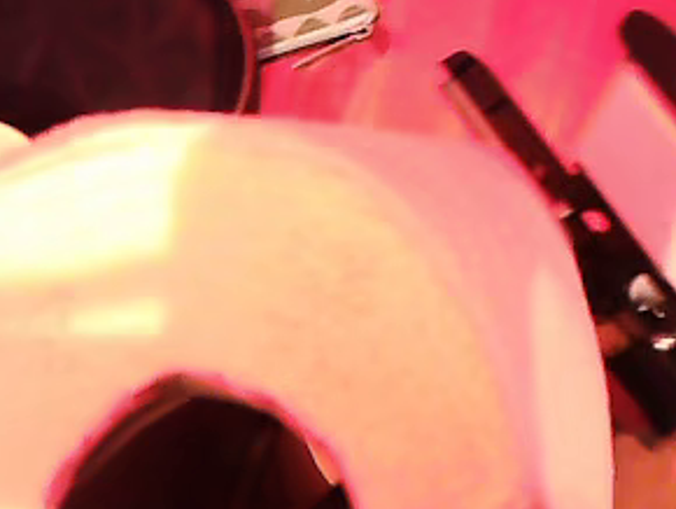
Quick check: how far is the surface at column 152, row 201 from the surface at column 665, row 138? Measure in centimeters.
Roughly 12.8 cm

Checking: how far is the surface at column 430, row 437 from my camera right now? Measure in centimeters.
Roughly 10.4 cm

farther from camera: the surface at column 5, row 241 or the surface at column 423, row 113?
The surface at column 423, row 113

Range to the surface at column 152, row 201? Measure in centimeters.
Roughly 11.0 cm

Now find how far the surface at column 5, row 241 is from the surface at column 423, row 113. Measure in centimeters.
Roughly 36.0 cm

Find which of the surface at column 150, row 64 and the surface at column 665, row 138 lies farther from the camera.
The surface at column 150, row 64

